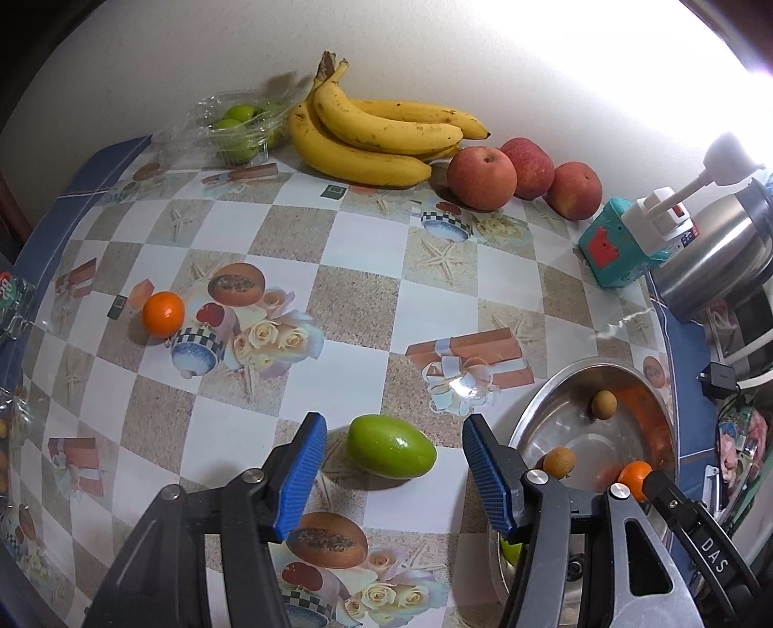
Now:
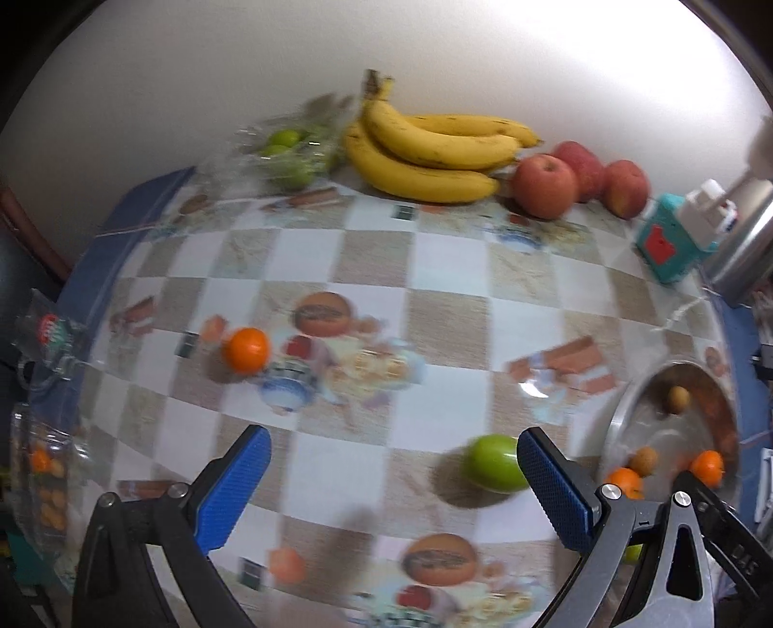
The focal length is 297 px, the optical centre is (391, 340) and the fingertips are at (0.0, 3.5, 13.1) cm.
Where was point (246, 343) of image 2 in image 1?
[162, 307]
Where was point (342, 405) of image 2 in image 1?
[242, 373]
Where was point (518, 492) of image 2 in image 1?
[409, 479]
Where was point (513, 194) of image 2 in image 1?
[448, 182]
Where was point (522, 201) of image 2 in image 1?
[457, 190]
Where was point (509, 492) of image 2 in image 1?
[399, 478]
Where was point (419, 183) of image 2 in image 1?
[353, 165]
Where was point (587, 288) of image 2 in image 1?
[512, 281]
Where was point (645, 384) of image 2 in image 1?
[563, 382]
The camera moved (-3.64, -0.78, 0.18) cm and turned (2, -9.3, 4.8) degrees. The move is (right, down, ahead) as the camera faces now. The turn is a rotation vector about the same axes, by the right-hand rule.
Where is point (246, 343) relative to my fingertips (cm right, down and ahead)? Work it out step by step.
Same point in image 1: (162, 307)
Lens distortion: too large to triangulate
Estimated depth ~ 18.9 cm
Right of the camera ~ -10.1 cm
Down from the camera ~ 0.3 cm
From the fingertips = (right, down, depth) - fingertips = (-10.1, 0.3, 18.9) - (0.0, 3.5, 13.1) = (-10.1, -3.2, 5.8) cm
Is that point where the fingertips would close? no
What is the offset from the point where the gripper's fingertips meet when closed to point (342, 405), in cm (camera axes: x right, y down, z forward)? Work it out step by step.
Same point in image 1: (242, 373)
Lens distortion: too large to triangulate
Estimated depth ~ 19.9 cm
Right of the camera ~ -3.4 cm
Down from the camera ~ 4.5 cm
From the fingertips = (right, down, depth) - fingertips = (-3.4, 4.5, 19.9) - (0.0, 3.5, 13.1) = (-3.4, 1.0, 6.8) cm
Is that point where the fingertips would close? no
